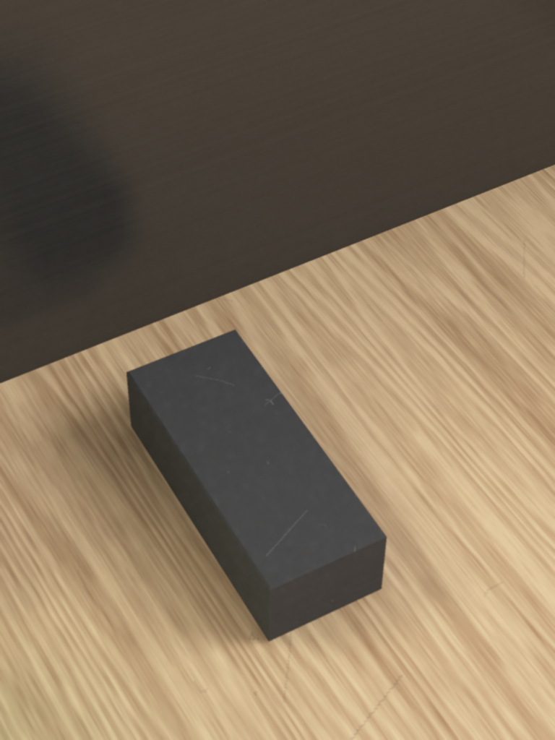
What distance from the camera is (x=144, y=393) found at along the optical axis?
50.4cm

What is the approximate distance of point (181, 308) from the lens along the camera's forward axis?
565mm

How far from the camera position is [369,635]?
479 millimetres

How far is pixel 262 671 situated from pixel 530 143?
238 mm

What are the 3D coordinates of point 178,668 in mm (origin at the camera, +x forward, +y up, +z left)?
(471, -87, 29)

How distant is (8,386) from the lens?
0.543 m

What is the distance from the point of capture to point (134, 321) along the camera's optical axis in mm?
557

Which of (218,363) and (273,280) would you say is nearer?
(218,363)

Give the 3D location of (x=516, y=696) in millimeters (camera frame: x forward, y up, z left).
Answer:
(466, -94, -68)

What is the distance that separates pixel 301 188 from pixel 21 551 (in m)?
0.157

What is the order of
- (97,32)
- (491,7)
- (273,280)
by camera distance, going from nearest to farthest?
(97,32)
(491,7)
(273,280)

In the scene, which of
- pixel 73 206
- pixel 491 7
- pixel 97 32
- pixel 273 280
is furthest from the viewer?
pixel 273 280

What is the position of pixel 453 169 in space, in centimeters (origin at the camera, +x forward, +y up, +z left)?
(59.0, 7.3, -6.4)

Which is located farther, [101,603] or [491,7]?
[491,7]

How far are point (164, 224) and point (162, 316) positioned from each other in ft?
0.140

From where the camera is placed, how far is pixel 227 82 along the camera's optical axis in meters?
0.503

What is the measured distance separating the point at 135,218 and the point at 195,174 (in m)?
0.024

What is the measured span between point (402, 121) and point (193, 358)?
11.6 cm

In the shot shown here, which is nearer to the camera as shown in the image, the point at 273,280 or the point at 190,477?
the point at 190,477

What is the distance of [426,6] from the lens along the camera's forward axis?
52.6 centimetres

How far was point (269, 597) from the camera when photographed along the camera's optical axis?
0.459 meters

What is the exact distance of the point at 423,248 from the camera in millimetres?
588

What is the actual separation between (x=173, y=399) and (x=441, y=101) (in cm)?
14.7
